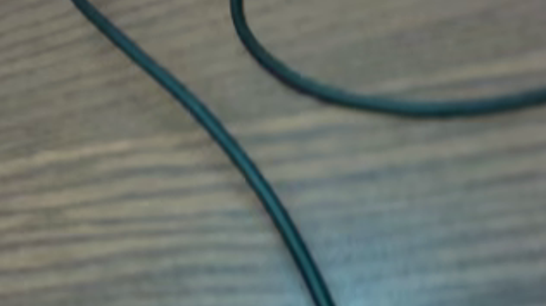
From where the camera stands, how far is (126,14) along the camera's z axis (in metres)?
0.228

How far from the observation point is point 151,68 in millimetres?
172

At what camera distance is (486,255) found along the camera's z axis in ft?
0.499

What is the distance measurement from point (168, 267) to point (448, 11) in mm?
128

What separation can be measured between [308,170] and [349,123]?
2.1 centimetres

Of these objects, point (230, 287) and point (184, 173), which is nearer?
point (230, 287)

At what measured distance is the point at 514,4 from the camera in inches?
7.78

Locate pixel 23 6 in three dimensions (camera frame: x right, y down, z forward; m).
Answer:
(-0.108, -0.063, 0.243)

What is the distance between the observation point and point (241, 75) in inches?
7.91

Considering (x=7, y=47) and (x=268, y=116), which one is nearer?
(x=268, y=116)

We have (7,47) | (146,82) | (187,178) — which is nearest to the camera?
(187,178)

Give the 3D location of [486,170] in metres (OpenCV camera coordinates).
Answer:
(0.061, 0.005, 0.166)

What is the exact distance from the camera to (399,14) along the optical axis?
0.203 metres

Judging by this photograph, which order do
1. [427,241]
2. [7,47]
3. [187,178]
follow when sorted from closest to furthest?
[427,241]
[187,178]
[7,47]

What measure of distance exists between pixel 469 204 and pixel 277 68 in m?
0.078

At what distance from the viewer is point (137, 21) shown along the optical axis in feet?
0.738

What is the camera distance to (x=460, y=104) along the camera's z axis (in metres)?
0.177

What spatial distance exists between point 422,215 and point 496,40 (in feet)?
0.223

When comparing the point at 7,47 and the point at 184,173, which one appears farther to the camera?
the point at 7,47

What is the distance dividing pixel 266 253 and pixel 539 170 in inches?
3.19

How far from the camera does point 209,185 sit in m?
0.178

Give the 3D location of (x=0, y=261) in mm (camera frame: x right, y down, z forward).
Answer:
(-89, 35, 176)
